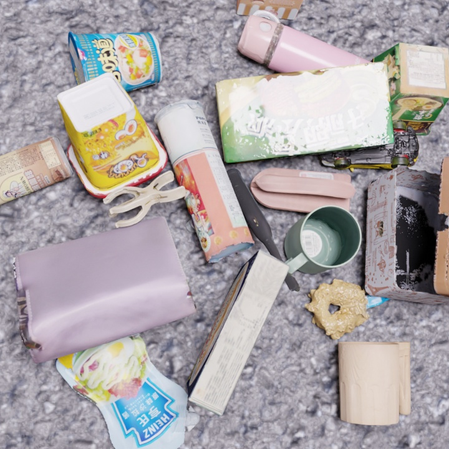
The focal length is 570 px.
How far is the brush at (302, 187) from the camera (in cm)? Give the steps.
Edges: (250, 186), (354, 195)
Physical size parallel to the image plane: about 14.9 cm
Apparent size = sqrt((354 - 250)^2 + (195 - 186)^2) = 104 px
Depth = focal length * physical size / apparent size = 570 * 14.9 / 104 = 81.7 cm
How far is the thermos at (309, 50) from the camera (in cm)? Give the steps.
Edges: (257, 11), (363, 63)
Physical size parallel to the image plane: about 17.8 cm
Apparent size = sqrt((363 - 257)^2 + (63 - 11)^2) = 118 px
Depth = focal length * physical size / apparent size = 570 * 17.8 / 118 = 86.0 cm
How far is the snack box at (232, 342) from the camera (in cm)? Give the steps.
Edges: (269, 255), (200, 407)
Physical size parallel to the image plane: about 20.6 cm
Apparent size = sqrt((269 - 200)^2 + (407 - 255)^2) = 167 px
Depth = focal length * physical size / apparent size = 570 * 20.6 / 167 = 70.3 cm
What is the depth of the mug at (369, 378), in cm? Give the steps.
Edges: (374, 342), (374, 425)
Physical size parallel to the image plane: about 11.5 cm
Apparent size = 425 - 342 = 83 px
Depth = focal length * physical size / apparent size = 570 * 11.5 / 83 = 79.0 cm
